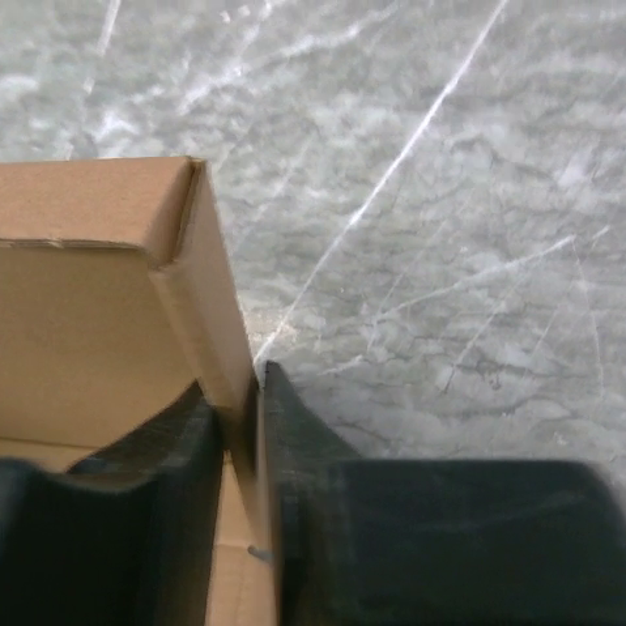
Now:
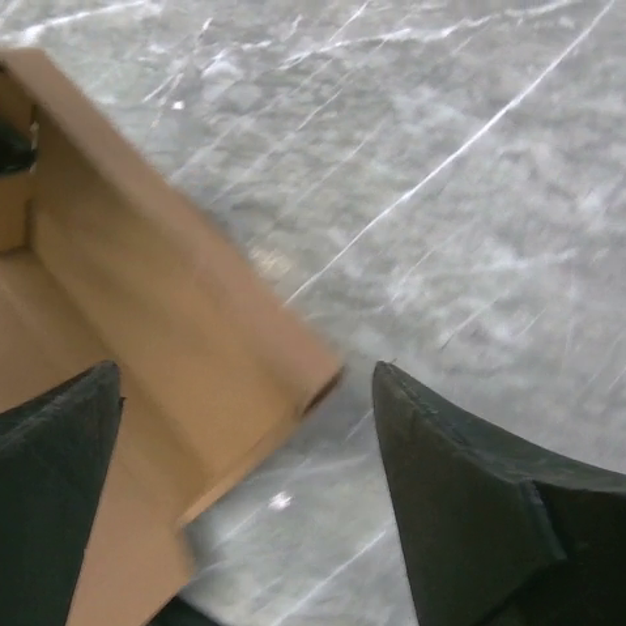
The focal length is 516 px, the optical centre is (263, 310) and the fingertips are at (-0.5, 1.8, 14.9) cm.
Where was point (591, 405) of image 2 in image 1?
out of view
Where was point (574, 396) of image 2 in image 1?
[625, 410]
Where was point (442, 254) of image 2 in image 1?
[414, 276]
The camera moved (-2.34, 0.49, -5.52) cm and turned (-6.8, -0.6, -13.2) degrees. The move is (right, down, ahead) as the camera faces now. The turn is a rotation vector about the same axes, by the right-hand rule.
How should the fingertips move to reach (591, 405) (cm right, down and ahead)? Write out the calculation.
In image 1: out of view, so can't triangulate
Depth ≈ 26.2 cm
Right of the camera ≈ 16.9 cm
Down from the camera ≈ 4.9 cm
From the fingertips = (right, down, depth) - fingertips = (16.9, 4.9, 26.2) - (-0.5, 1.8, 14.9) = (17.4, 3.1, 11.3) cm
Between the fingers? no
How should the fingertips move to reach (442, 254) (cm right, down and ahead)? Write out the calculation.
In image 1: (414, 276)
Lens distortion: small
Without the rotation = (414, 276) rotated by (6.8, 0.6, 13.2) degrees = (432, 251)
Parallax in x = 432 - 442 = -10 px
Pixels from centre = 432 - 263 = 169 px
Depth = (focal length × move right - pixels from centre × move ahead) / parallax = (516 × (-2.34) - 169 × (-5.52)) / (-10) = (-1207.44 - (-932.88)) / (-10) = -274.56 / (-10) = 27.5 cm
Right of the camera = (x - centre x) × depth / focal length = (442 - 263) × 27.5 / 516 = 9.5 cm
Down from the camera = (y - centre y) × depth / focal length = (254 - 310) × 27.5 / 516 = -3.0 cm
From the fingertips = (right, down, depth) - fingertips = (9.5, -3.0, 27.5) - (-0.5, 1.8, 14.9) = (10.0, -4.8, 12.6) cm
Between the fingers? no
